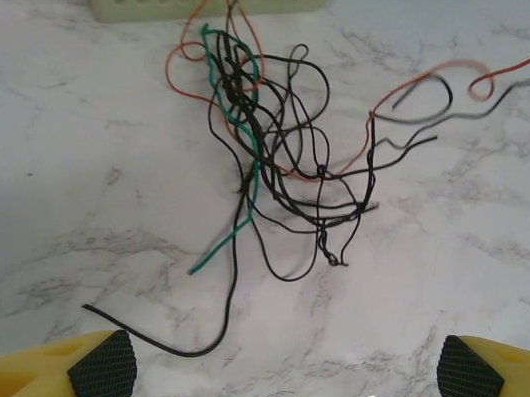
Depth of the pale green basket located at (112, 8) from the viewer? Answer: ~0.262m
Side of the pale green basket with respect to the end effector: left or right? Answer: left
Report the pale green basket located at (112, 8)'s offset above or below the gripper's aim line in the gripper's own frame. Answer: 0.078m up
